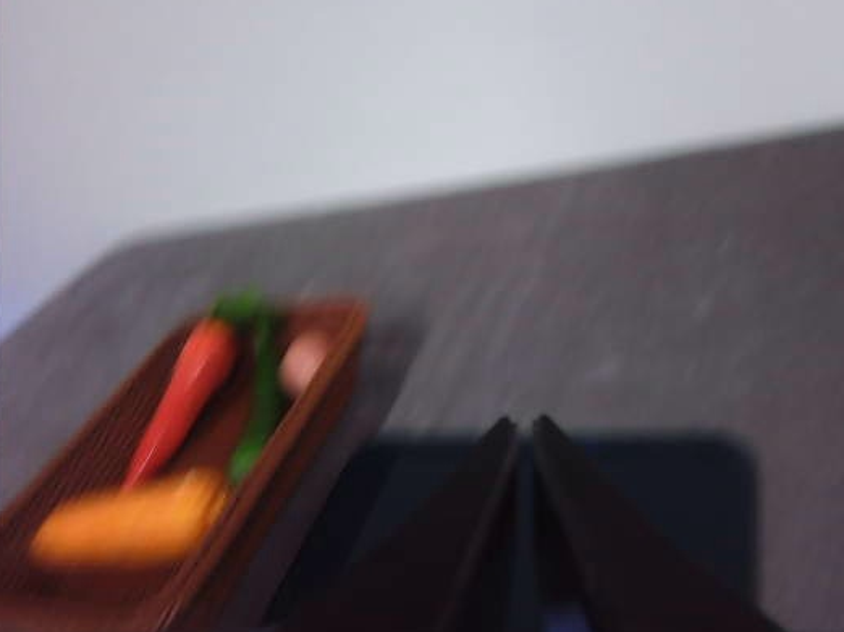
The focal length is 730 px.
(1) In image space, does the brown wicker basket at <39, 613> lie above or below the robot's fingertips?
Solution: Below.
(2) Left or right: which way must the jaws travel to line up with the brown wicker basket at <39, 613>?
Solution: Left.
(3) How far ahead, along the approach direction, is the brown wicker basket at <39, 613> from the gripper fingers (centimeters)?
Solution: 19.8 centimeters.
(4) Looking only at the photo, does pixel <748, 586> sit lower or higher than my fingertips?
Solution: Lower.
